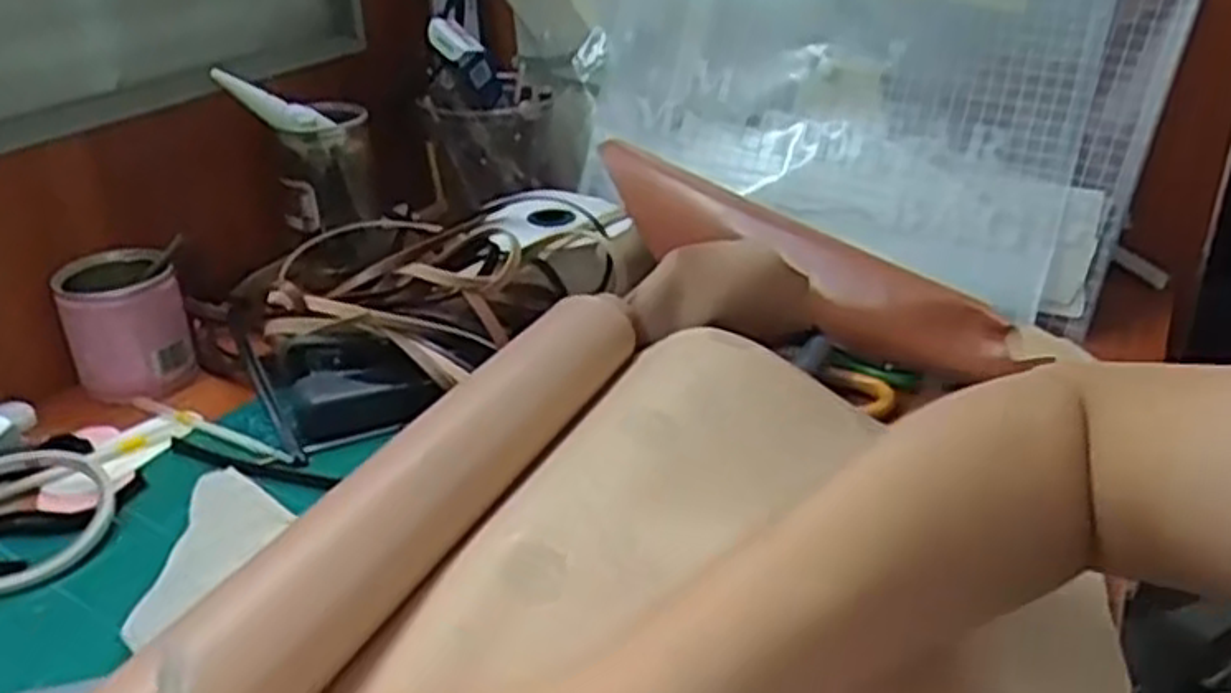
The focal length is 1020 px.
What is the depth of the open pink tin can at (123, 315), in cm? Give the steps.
Endpoints: (113, 248), (146, 397)
Actual span: about 8.9 cm
Apparent span = sqrt((146 - 113)^2 + (397 - 248)^2) = 153 px
Depth = focal length * actual span / apparent span = 1020 * 8.9 / 153 = 59.3 cm
